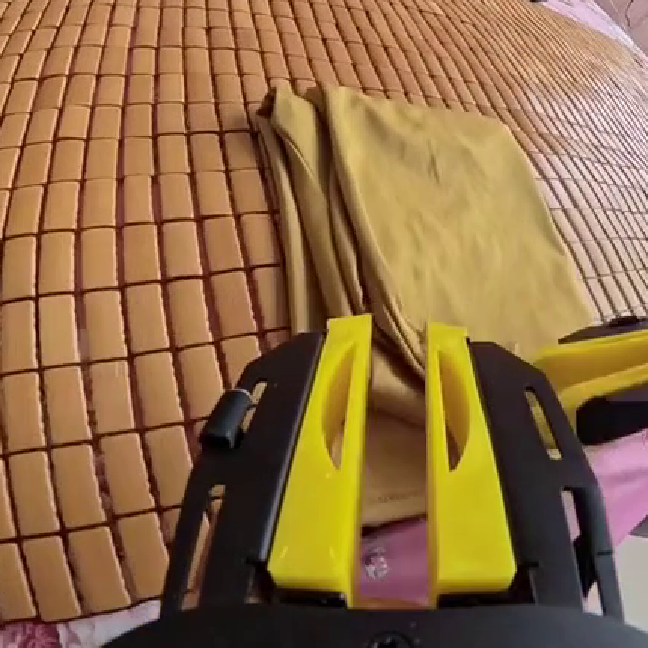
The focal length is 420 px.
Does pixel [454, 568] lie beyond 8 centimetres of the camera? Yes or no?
No.
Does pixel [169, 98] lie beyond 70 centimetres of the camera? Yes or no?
No.
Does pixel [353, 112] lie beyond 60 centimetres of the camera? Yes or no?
No.
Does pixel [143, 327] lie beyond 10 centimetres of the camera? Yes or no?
Yes.
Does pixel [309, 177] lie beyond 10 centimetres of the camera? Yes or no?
Yes.
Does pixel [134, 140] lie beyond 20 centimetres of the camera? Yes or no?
Yes.
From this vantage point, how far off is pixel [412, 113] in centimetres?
37
